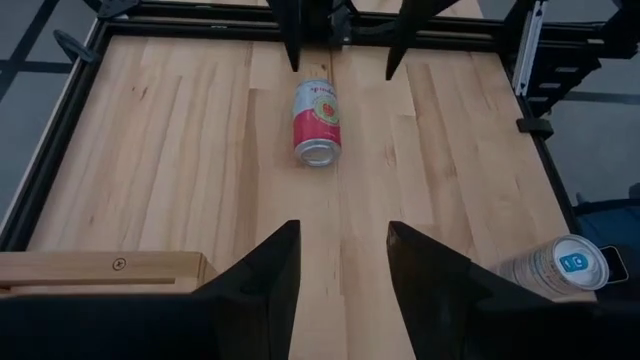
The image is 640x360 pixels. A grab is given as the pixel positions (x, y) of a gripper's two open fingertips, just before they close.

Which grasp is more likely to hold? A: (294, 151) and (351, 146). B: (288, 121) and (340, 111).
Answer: B

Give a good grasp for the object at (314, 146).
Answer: [[286, 121], [343, 122]]

